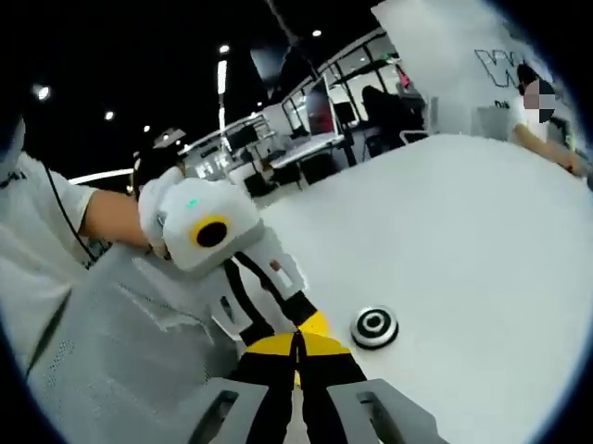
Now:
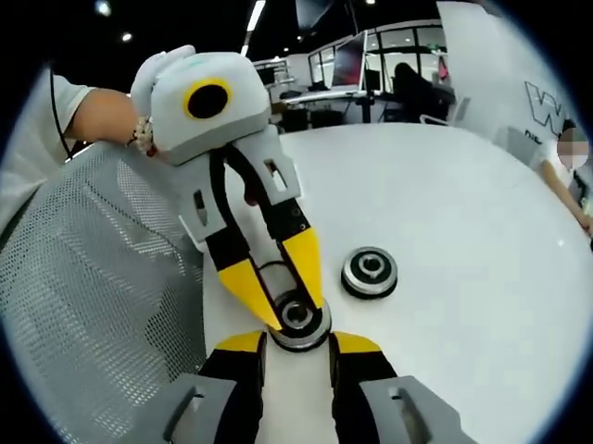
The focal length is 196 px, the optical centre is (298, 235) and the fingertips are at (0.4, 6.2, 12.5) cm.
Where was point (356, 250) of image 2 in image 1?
[359, 312]
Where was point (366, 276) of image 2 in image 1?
[371, 332]
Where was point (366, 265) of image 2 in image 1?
[369, 324]
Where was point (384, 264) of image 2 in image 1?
[384, 318]
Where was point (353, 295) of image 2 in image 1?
[363, 348]
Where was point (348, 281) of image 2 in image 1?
[358, 339]
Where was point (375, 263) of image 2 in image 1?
[376, 320]
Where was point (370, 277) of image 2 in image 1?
[374, 332]
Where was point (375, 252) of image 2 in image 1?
[376, 310]
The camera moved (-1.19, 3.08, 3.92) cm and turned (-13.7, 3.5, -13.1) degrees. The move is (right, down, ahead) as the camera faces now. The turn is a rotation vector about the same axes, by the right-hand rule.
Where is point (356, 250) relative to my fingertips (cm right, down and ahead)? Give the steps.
In image 1: (359, 312)
Lens distortion: too large to triangulate
Depth by eye ≈ 15.2 cm
Right of the camera = (x - centre x) · depth / focal length = (356 - 298) · 15.2 / 196 = 4.5 cm
Down from the camera = (y - centre y) · depth / focal length = (250 - 235) · 15.2 / 196 = 1.2 cm
Offset = (right, down, depth) - fingertips = (4.5, 1.2, 15.2) - (0.4, 6.2, 12.5) = (4.1, -5.0, 2.7) cm
Would the fingertips close on that exact spot? no
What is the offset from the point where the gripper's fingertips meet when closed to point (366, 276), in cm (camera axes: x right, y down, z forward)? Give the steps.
In image 1: (371, 332)
Lens distortion: large, but it mostly cancels out here
Without the rotation = (371, 332) rotated by (13.7, -3.5, 13.1) degrees = (336, 289)
Parallax in x = 336 - 366 = -30 px
Pixels from centre = 336 - 298 = 38 px
Depth = (focal length · move right - pixels from centre · move ahead) / parallax = (196 · (-1.19) - 38 · 3.92) / (-30) = (-233.24 - 148.96) / (-30) = -382.2 / (-30) = 12.7 cm
Right of the camera ≈ 4.6 cm
Down from the camera ≈ 2.8 cm
Offset = (right, down, depth) - fingertips = (4.6, 2.8, 12.7) - (0.4, 6.2, 12.5) = (4.2, -3.4, 0.2) cm
Would the fingertips close on that exact spot? no
